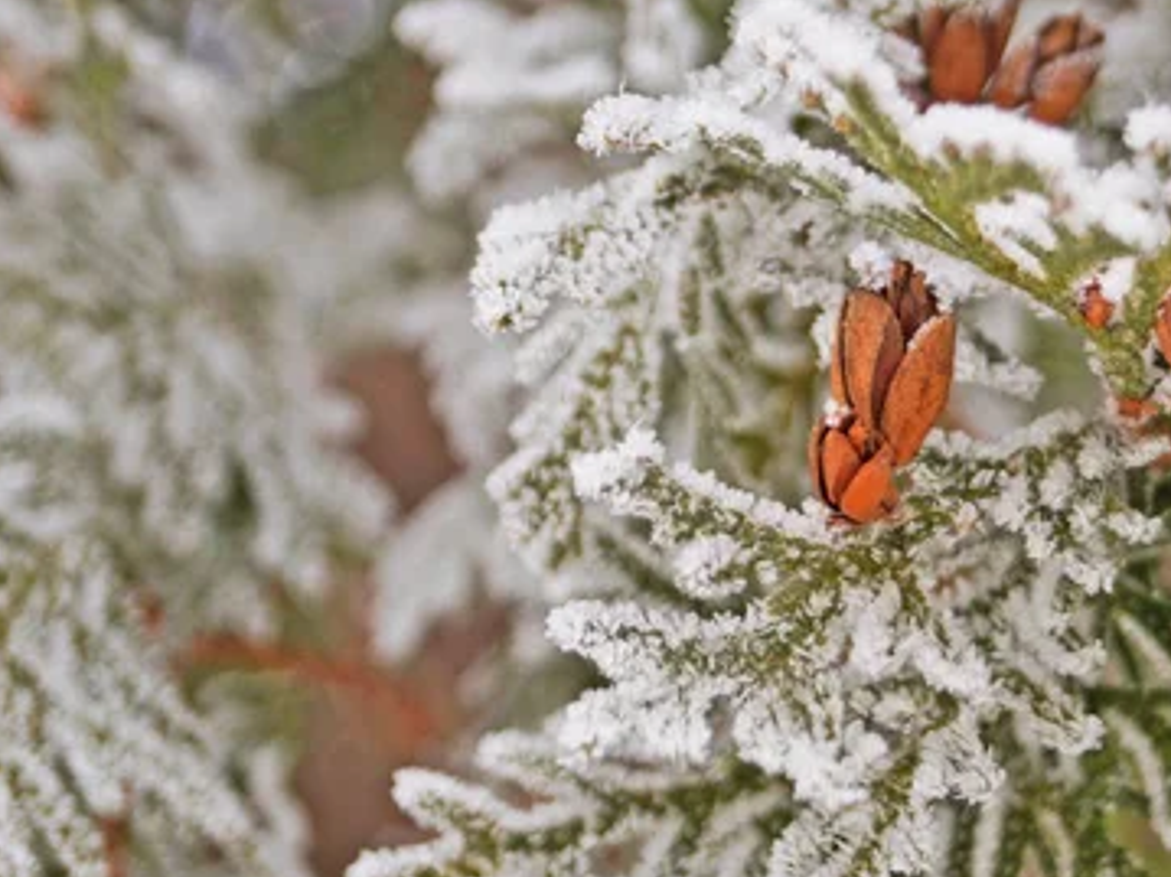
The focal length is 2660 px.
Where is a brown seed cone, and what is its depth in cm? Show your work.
Position in the image: (882, 392)
Endpoints: (846, 520), (914, 268)
Apparent size = sqrt((914 - 846)^2 + (520 - 268)^2) = 261 px
Actual size ≈ 1.3 cm
Depth = focal length * actual size / apparent size = 2660 * 1.3 / 261 = 13.2 cm
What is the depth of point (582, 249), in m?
0.136
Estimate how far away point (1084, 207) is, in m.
0.120
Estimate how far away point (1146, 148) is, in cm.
12.2
